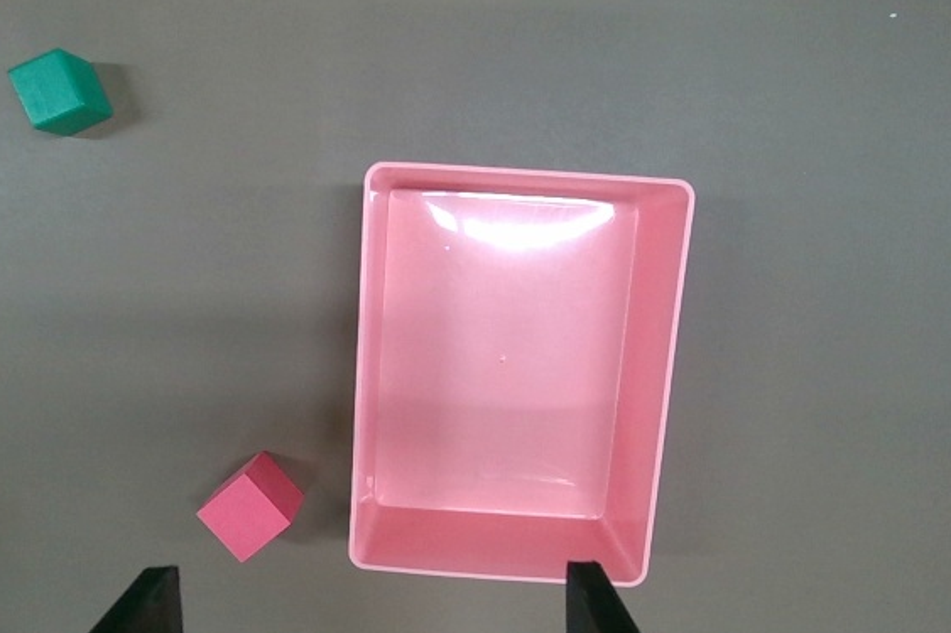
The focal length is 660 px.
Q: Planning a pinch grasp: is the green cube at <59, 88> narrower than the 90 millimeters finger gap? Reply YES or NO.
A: YES
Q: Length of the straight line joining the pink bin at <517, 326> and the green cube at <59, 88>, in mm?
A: 429 millimeters
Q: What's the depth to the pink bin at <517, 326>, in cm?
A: 58.8 centimeters
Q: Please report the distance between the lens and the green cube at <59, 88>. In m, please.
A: 0.523 meters
